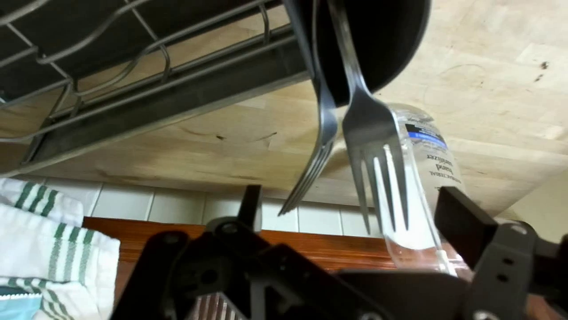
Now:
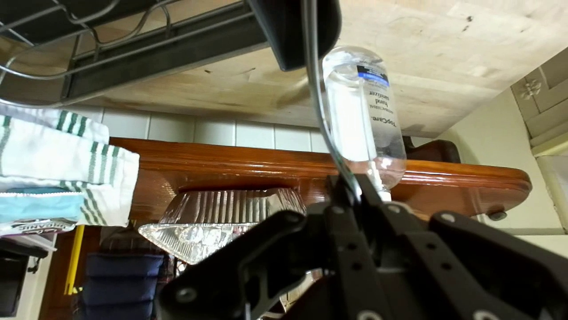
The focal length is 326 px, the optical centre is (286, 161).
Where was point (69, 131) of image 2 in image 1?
[31, 210]
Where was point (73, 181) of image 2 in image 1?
[28, 278]
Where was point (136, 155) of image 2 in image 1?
[116, 242]
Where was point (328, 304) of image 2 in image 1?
on the gripper
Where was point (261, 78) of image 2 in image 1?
[283, 144]
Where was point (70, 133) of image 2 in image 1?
[31, 212]
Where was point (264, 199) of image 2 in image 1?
hidden
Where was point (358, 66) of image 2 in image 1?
[407, 124]
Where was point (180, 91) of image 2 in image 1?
[188, 162]
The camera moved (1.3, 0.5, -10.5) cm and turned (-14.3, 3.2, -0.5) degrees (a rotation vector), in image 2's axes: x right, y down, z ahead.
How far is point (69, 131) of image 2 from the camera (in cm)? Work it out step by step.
In image 1: (31, 210)
Lens distortion: small
With the camera's turn undone = (31, 210) rotated by (14.3, -3.2, 0.5) degrees = (2, 126)
Parallax in x = 2 - 69 = -67 px
Pixels from centre = 2 - 286 = -284 px
Depth = (focal length × move right - pixels from centre × move ahead) / parallax = (326 × 1.3 - (-284) × (-10.5)) / (-67) = (423.8 - 2982) / (-67) = -2558.2 / (-67) = 38.2 cm
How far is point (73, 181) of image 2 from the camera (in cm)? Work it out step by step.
In image 1: (28, 278)
Lens distortion: small
With the camera's turn undone = (28, 278) rotated by (14.3, -3.2, 0.5) degrees = (12, 193)
Parallax in x = 12 - 73 = -61 px
Pixels from centre = 12 - 286 = -274 px
Depth = (focal length × move right - pixels from centre × move ahead) / parallax = (326 × 1.3 - (-274) × (-10.5)) / (-61) = (423.8 - 2877) / (-61) = -2453.2 / (-61) = 40.2 cm
